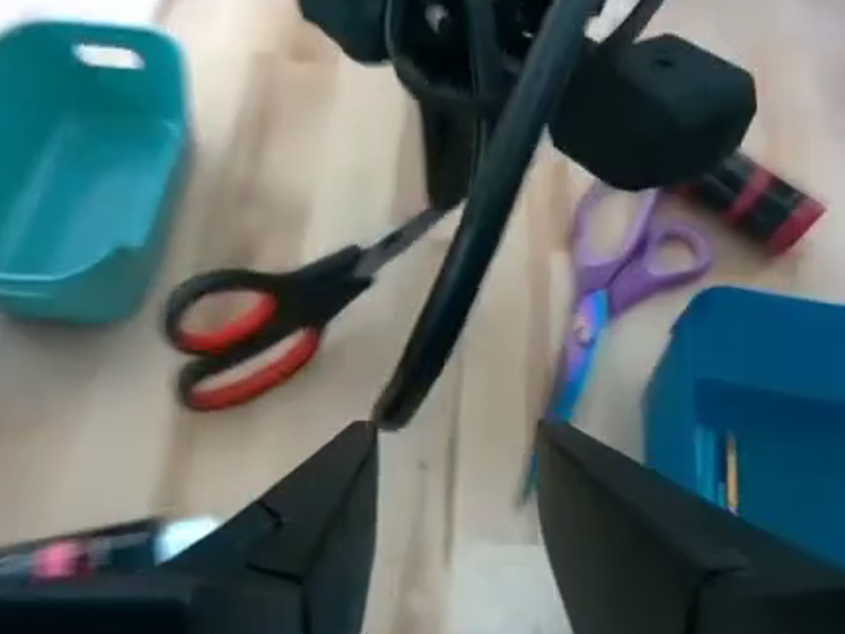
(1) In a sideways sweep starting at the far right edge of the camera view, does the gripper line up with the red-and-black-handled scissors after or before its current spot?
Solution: after
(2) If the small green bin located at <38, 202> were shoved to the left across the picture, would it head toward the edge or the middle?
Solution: the edge
